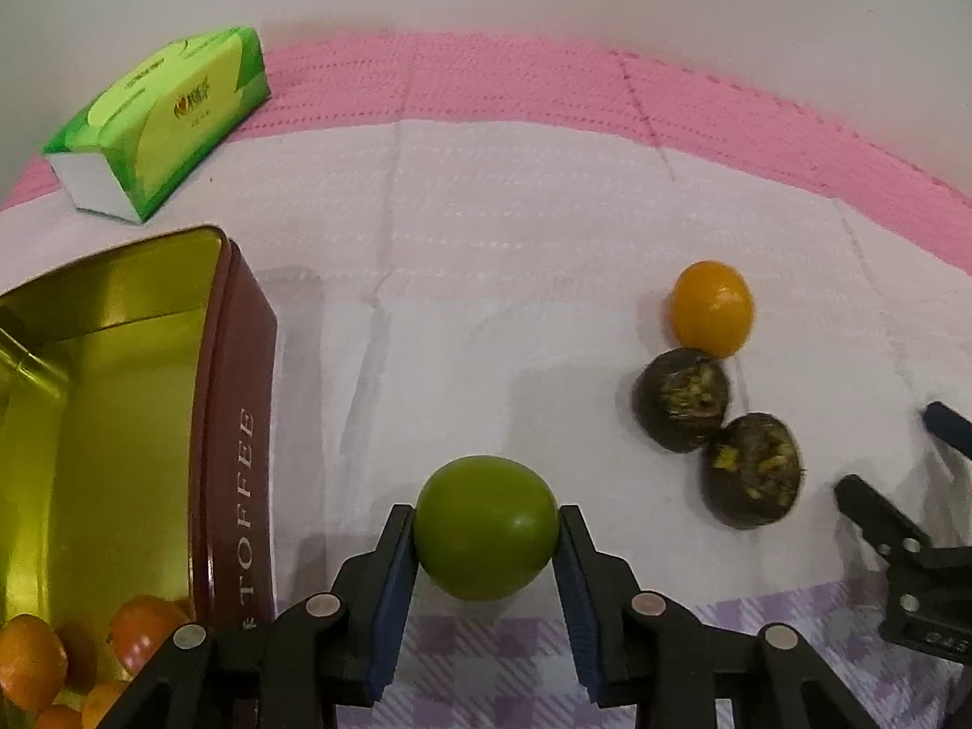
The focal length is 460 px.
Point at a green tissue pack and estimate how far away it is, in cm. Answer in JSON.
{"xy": [148, 128], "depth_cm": 16.3}
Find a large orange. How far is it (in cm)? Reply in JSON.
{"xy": [710, 310], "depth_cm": 15.4}
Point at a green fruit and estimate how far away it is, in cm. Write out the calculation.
Pixel: (487, 518)
Edges: (413, 527), (558, 527)
Apparent size = 558 - 413 = 145 px
Real size: about 3.4 cm
Depth = focal length * real size / apparent size = 460 * 3.4 / 145 = 10.8 cm
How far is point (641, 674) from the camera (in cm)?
6.3
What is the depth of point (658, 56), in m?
0.291
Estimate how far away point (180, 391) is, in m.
0.155
